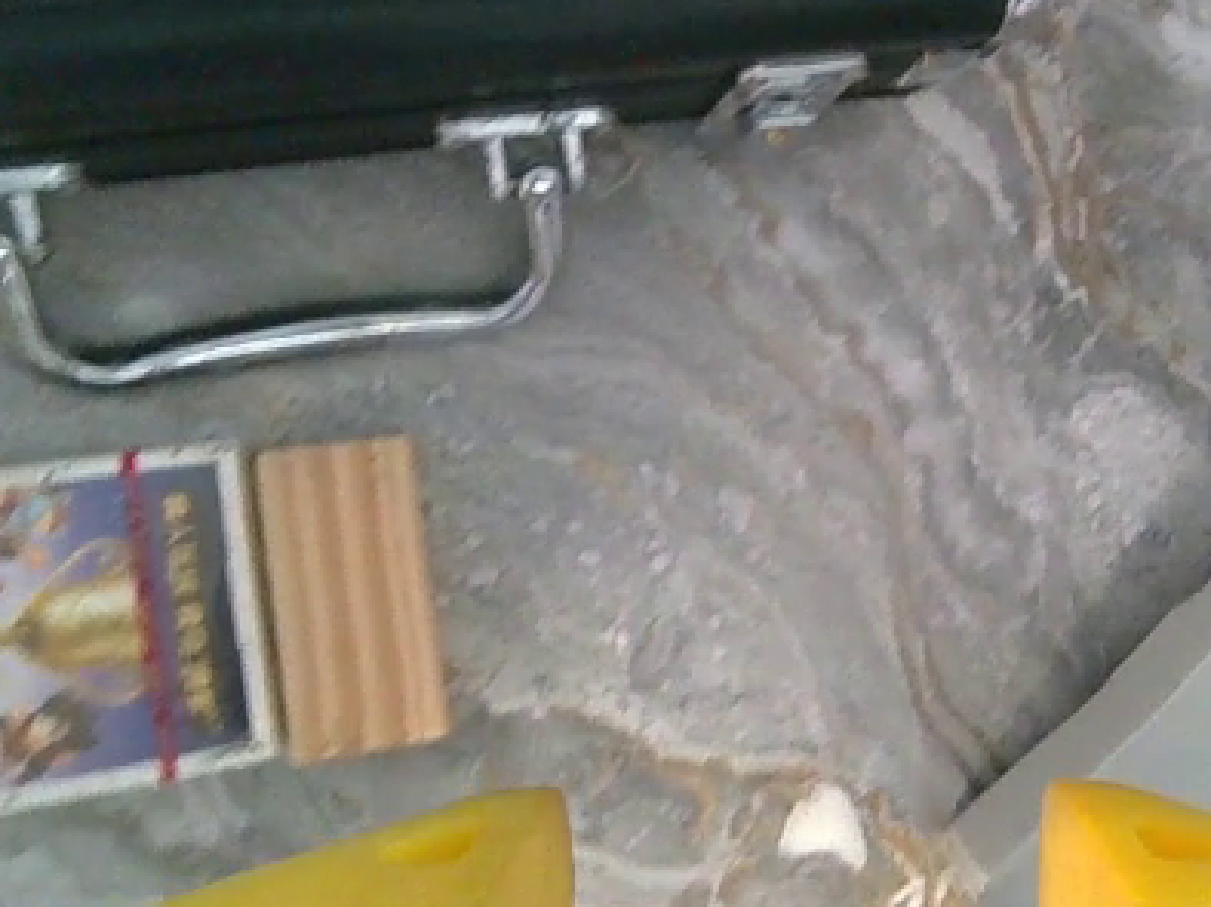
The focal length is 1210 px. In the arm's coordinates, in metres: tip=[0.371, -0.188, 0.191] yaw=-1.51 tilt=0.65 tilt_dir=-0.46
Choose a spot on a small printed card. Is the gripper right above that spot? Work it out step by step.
Small printed card: at (13, 641)
Going straight down, the gripper lands at: (514, 647)
Error right in the image: about -0.089 m
Error up in the image: about 0.004 m
Image right, in the arm's axes = (cos(yaw), sin(yaw)) = (cos(-1.51), sin(-1.51)) = (0.061, -0.998)
Image up, in the arm's axes = (-sin(yaw), cos(yaw)) = (0.998, 0.061)
Move = error right * image right + error up * image up = -0.089 * (0.061, -0.998) + 0.004 * (0.998, 0.061) = (-0.001, 0.089) m
Target = tip + move = (0.371, -0.188) + (-0.001, 0.089) = (0.370, -0.099) m
Length of the move = sqrt((-0.001)^2 + 0.089^2) = 0.089 m
Lined up (within 0.02 m)? 0.089 >= 0.02, so no
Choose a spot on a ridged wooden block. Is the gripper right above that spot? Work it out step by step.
Ridged wooden block: at (355, 619)
Going straight down, the gripper lands at: (514, 647)
Error right in the image: about -0.032 m
Error up in the image: about 0.007 m
Image right, in the arm's axes = (cos(yaw), sin(yaw)) = (cos(-1.51), sin(-1.51)) = (0.061, -0.998)
Image up, in the arm's axes = (-sin(yaw), cos(yaw)) = (0.998, 0.061)
Move = error right * image right + error up * image up = -0.032 * (0.061, -0.998) + 0.007 * (0.998, 0.061) = (0.005, 0.032) m
Target = tip + move = (0.371, -0.188) + (0.005, 0.032) = (0.376, -0.156) m
Length of the move = sqrt(0.005^2 + 0.032^2) = 0.032 m
Lined up (within 0.02 m)? 0.032 >= 0.02, so no
